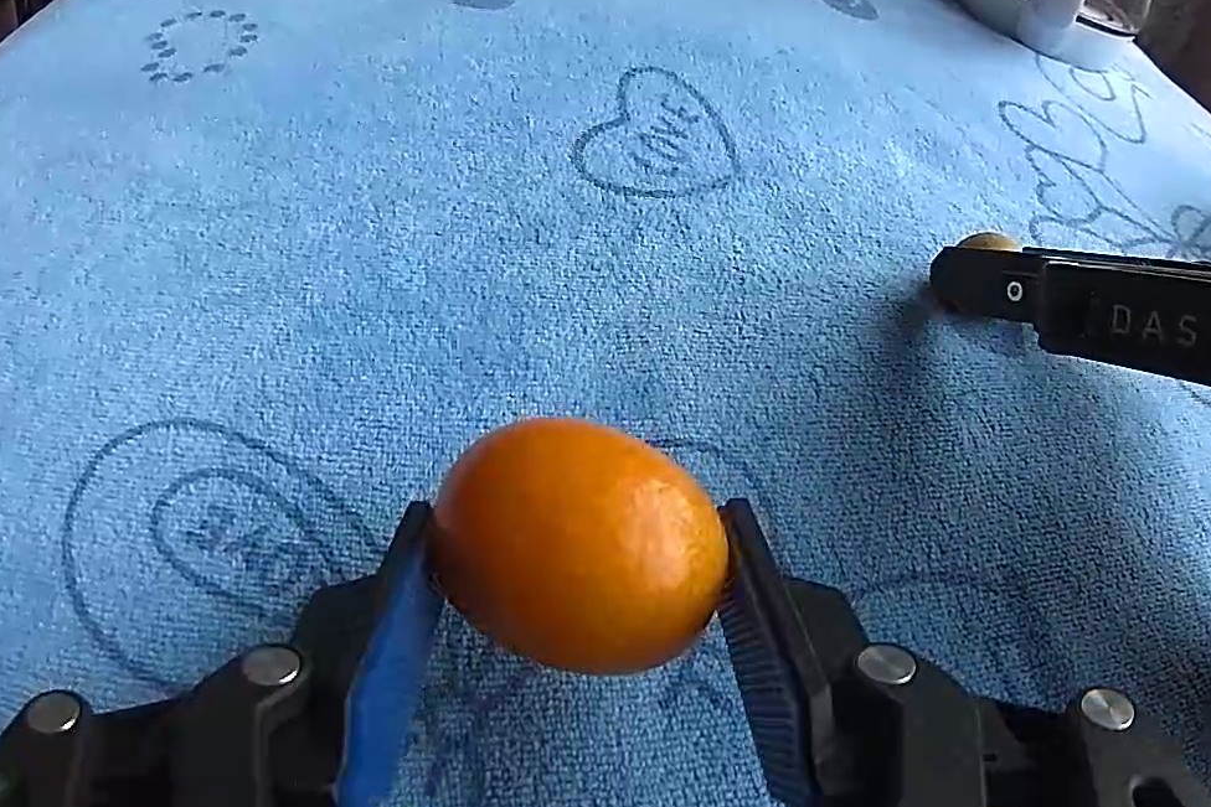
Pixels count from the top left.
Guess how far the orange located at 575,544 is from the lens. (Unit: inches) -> About 3.7 inches
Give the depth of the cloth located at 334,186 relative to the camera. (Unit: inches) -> About 8.4 inches
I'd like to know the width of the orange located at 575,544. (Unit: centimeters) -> About 4.1 centimeters
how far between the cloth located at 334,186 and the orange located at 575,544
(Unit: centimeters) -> About 15.6 centimeters
